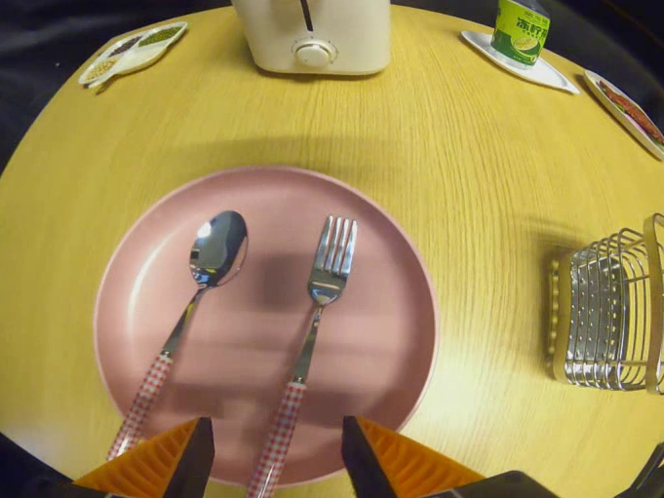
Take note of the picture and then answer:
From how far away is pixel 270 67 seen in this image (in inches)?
10.01

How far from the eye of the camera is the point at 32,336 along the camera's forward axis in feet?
0.594

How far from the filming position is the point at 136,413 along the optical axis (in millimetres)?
136

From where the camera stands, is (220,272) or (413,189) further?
(413,189)

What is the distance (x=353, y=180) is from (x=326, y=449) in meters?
0.198

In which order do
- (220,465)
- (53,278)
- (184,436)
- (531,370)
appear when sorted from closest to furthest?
(184,436) < (220,465) < (531,370) < (53,278)

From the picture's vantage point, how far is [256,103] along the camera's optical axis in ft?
0.842

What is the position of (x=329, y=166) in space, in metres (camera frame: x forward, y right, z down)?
(0.228, 0.000, -0.070)

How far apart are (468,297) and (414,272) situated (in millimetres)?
49

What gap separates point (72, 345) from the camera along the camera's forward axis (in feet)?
0.591

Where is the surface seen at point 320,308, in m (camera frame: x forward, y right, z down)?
(0.184, -0.006, 0.040)

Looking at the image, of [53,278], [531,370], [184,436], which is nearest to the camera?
[184,436]

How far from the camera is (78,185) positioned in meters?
0.235

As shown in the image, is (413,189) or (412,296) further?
(413,189)

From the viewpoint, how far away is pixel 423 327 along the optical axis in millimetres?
164

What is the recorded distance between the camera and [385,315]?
180mm

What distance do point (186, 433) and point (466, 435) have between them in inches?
6.44

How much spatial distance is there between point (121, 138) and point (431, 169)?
11.20 inches

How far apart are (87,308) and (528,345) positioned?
0.325 meters

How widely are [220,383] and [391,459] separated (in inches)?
4.73

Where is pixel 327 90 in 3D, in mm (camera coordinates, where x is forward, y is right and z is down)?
(261, 2, -169)

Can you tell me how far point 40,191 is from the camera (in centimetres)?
23.9

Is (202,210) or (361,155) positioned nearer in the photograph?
(202,210)
